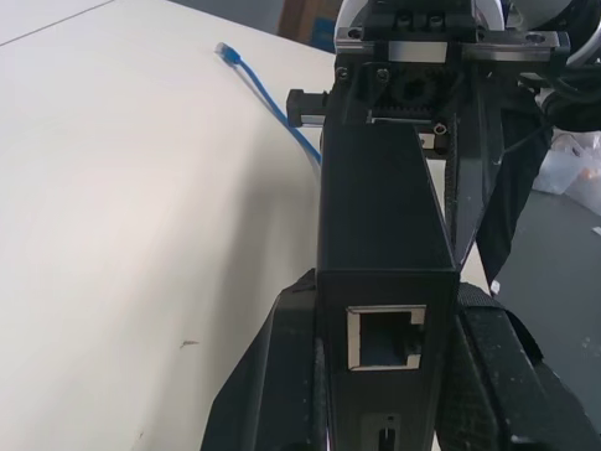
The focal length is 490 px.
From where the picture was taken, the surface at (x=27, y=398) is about 17.1 centimetres away.
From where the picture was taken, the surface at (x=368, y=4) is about 16.9 centimetres away.
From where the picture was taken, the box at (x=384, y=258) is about 6.9 centimetres away.
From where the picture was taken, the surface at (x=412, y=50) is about 16.0 centimetres away.
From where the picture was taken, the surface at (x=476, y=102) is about 15.6 centimetres away.
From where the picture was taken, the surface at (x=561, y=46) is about 15.3 centimetres away.
